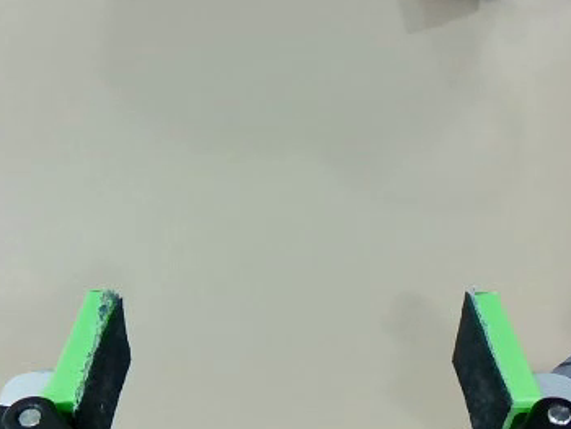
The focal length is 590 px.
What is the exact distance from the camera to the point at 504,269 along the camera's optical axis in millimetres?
295

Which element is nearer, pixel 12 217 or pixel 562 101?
pixel 562 101

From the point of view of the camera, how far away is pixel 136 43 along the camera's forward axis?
0.321 meters

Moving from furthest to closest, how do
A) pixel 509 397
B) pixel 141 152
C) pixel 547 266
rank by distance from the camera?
pixel 141 152 → pixel 547 266 → pixel 509 397

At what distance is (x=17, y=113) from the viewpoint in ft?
1.066

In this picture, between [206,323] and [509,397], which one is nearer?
[509,397]

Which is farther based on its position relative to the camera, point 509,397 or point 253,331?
point 253,331

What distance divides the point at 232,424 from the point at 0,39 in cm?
26.9

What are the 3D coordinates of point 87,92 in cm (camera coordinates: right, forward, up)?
(-11.4, 32.2, 7.0)

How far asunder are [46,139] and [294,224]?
0.152 m

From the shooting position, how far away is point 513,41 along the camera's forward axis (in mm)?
302

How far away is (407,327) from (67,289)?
18.6cm

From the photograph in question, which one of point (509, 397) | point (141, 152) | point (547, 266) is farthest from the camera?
point (141, 152)

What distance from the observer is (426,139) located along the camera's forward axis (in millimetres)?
303

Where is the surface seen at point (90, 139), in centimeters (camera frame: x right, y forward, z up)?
(-11.0, 31.9, 4.2)

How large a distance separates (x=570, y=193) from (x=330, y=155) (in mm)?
132

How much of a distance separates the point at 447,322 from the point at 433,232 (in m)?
0.047

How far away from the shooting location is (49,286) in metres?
0.315

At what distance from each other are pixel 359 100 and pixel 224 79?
7.4cm

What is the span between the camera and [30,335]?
12.36 inches

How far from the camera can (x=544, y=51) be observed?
300 mm

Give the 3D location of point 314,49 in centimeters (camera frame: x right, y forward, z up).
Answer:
(1.6, 31.1, 8.9)

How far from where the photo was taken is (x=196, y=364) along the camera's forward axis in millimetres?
305
